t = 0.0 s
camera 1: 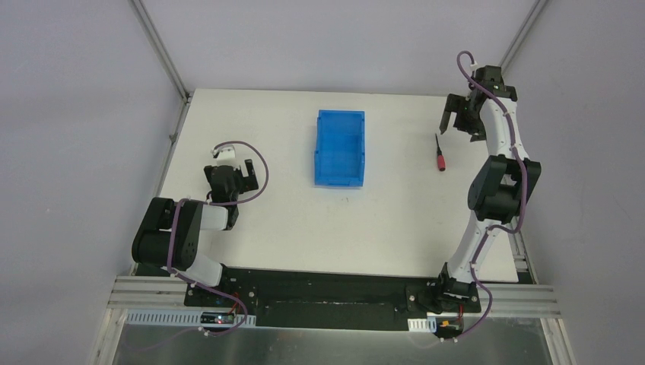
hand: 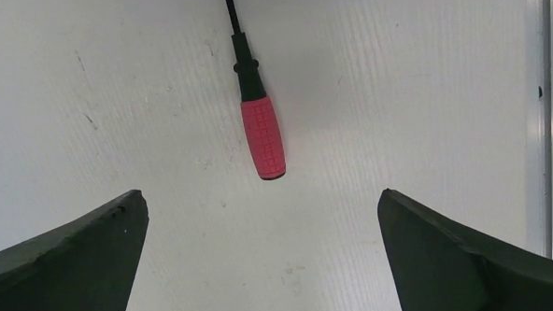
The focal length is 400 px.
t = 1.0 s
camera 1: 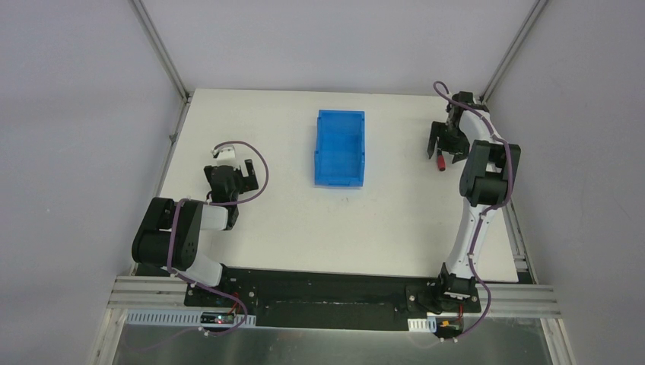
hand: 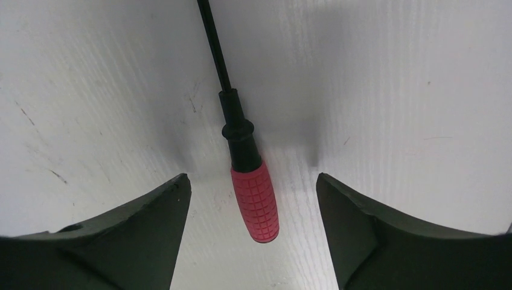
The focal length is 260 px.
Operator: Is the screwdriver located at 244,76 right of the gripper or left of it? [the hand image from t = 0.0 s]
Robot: left
